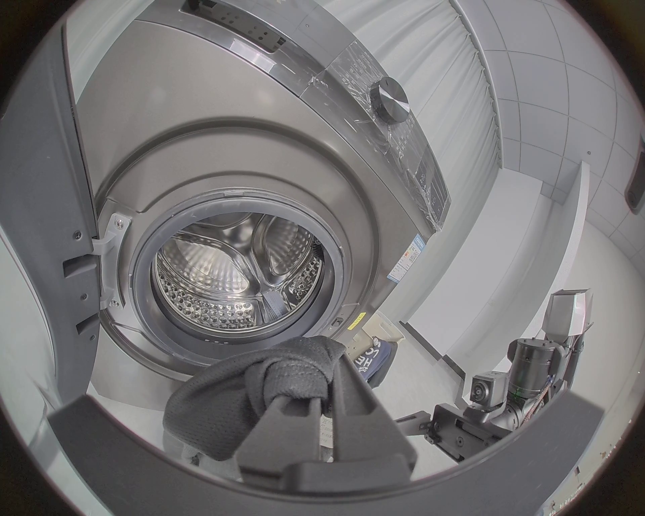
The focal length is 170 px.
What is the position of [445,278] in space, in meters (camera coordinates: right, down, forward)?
(1.643, 0.276, 2.010)

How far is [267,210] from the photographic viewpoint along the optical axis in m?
0.186

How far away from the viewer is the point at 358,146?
188 millimetres

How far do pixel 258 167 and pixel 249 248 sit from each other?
376 mm

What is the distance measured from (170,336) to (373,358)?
68.0cm

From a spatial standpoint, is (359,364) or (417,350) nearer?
(359,364)

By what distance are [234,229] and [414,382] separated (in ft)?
5.452

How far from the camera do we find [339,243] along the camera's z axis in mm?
262

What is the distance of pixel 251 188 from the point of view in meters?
0.172

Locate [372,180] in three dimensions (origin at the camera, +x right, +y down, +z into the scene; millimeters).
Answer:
(69, -106, 222)

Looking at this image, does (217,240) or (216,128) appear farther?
(217,240)

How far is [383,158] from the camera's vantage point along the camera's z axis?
0.209 meters

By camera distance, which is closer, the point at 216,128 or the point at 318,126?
the point at 216,128

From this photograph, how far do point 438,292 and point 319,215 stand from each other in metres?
2.446

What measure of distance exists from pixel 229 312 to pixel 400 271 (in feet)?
1.677

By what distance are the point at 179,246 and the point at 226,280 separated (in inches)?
7.07

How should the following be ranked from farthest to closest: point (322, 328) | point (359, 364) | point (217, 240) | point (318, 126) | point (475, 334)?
1. point (475, 334)
2. point (359, 364)
3. point (217, 240)
4. point (322, 328)
5. point (318, 126)

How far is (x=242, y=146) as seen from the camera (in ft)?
0.485

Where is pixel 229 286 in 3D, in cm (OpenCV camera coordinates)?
(-30.5, 9.5, 53.0)

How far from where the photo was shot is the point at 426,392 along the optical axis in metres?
1.087

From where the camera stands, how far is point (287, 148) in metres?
0.167

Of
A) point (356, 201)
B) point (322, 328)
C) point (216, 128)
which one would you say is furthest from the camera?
point (322, 328)

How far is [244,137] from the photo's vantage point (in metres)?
0.143
